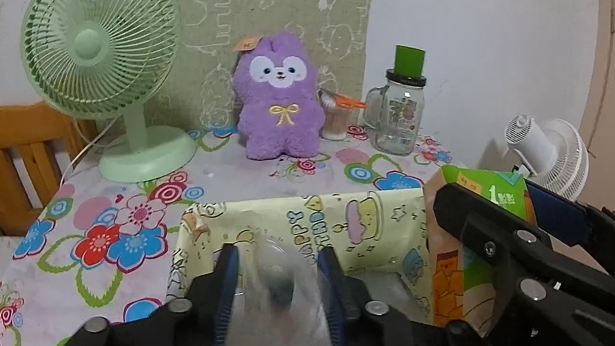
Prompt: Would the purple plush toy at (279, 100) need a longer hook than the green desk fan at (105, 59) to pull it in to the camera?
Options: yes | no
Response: yes

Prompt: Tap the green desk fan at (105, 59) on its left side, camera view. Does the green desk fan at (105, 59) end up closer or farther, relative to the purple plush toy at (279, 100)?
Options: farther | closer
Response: closer

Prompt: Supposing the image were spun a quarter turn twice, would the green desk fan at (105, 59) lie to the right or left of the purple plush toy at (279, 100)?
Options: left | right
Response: right

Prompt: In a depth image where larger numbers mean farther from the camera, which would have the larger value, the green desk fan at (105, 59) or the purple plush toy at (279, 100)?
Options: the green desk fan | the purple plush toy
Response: the purple plush toy

